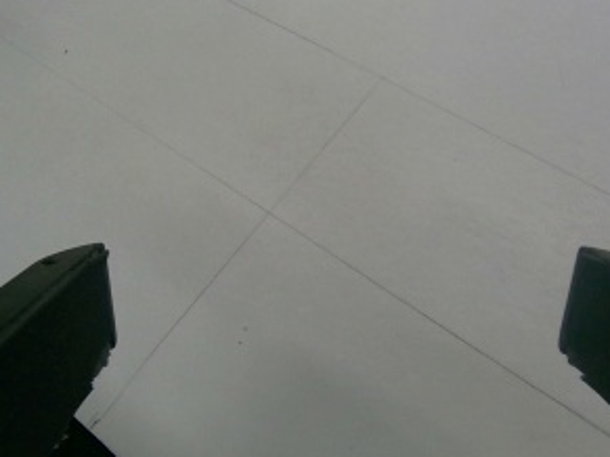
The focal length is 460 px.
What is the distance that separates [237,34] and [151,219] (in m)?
0.11

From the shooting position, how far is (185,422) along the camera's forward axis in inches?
6.51

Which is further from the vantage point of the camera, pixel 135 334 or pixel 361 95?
pixel 361 95

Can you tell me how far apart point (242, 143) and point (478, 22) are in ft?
0.47

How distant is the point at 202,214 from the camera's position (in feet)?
0.66

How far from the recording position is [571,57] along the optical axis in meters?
0.23

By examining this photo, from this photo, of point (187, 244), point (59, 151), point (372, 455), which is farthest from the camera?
point (59, 151)

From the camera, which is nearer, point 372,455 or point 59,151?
point 372,455

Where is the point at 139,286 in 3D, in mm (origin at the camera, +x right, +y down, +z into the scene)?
(-69, 24, 187)

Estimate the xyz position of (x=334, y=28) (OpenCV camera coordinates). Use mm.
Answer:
(15, -107, 245)

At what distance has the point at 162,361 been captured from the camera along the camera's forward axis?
6.87 inches

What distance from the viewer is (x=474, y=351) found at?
6.90 inches

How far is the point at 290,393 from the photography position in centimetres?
16.9

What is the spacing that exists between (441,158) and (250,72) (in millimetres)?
105

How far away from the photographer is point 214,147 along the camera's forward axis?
8.46 inches

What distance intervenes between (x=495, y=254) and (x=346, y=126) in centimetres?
8.8

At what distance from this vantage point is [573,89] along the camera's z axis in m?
0.23

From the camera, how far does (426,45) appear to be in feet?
0.79

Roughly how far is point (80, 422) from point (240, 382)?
61 millimetres

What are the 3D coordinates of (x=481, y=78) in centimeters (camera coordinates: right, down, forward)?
(8.8, -7.5, 23.0)

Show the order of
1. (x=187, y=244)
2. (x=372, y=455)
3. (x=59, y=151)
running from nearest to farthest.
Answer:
(x=372, y=455) < (x=187, y=244) < (x=59, y=151)

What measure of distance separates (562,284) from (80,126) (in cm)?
22.9

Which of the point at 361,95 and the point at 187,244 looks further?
the point at 361,95
